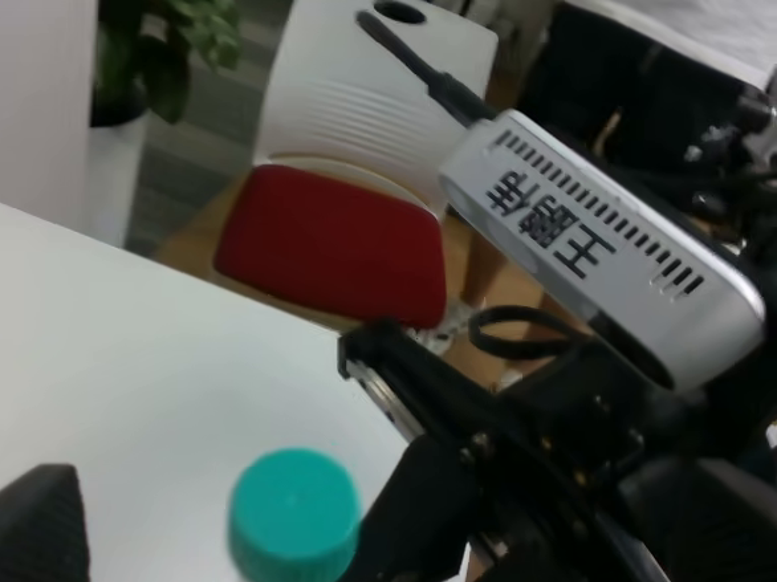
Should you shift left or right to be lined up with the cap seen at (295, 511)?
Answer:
Left
